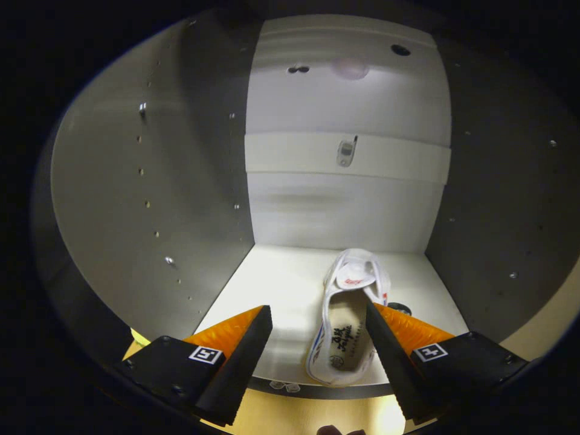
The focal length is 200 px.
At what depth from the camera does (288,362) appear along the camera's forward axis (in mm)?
148

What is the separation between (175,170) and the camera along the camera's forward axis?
16.6 centimetres

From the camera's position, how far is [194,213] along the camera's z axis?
8.06 inches

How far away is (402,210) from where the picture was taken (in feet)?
0.987

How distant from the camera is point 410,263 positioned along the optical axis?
0.971 ft

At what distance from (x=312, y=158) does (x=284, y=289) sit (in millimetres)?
227

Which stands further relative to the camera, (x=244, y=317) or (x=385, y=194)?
(x=385, y=194)

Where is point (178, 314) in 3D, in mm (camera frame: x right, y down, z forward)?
(-124, 114, 162)

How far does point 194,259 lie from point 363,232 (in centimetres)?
27.2

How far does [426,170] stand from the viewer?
0.264 m

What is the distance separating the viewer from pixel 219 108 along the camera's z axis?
0.679 ft

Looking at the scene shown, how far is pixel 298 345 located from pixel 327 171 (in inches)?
10.97

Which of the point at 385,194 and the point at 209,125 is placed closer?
the point at 209,125

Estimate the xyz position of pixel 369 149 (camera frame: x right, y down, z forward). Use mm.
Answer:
(119, -124, 274)

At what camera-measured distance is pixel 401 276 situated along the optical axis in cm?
26.8

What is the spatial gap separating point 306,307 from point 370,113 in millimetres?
334

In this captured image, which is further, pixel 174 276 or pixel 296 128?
pixel 296 128

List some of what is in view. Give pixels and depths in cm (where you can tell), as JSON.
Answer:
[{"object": "white canvas shoe", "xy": [345, 320]}, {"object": "white back wall", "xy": [345, 157], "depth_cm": 28.7}, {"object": "shoe cabinet", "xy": [286, 283], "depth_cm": 26.8}]
